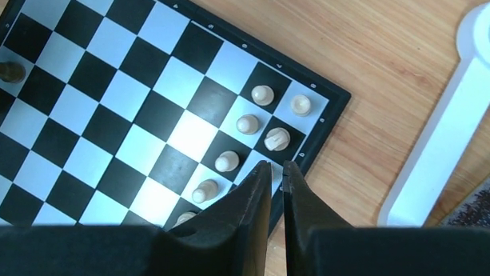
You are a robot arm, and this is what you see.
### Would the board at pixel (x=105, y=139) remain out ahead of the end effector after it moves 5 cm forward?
yes

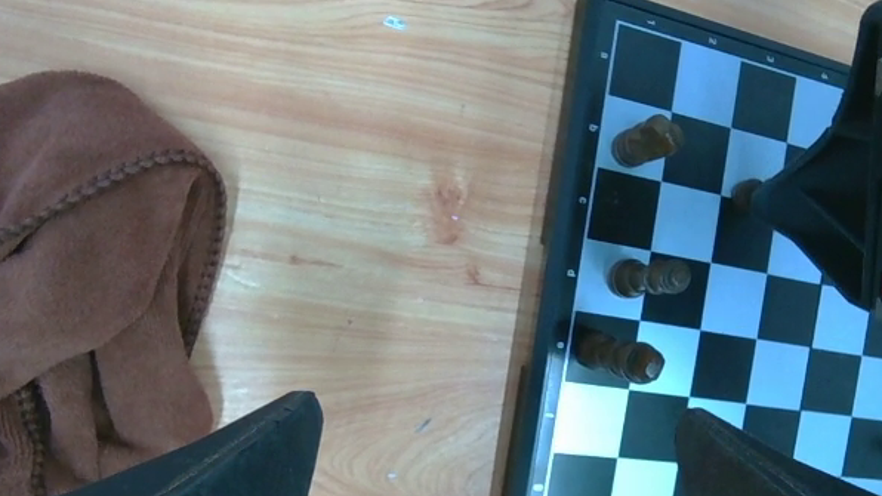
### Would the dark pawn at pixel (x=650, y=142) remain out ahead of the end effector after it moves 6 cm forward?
yes

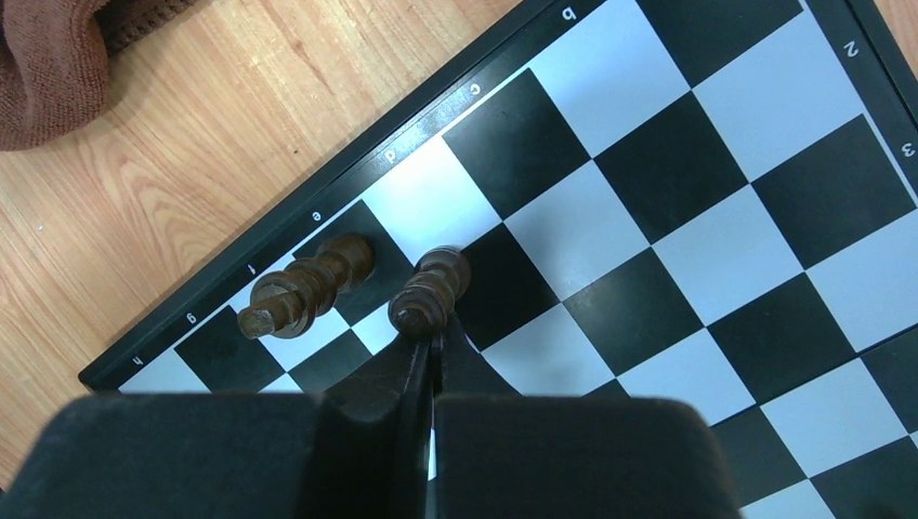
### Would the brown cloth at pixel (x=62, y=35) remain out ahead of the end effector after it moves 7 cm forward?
no

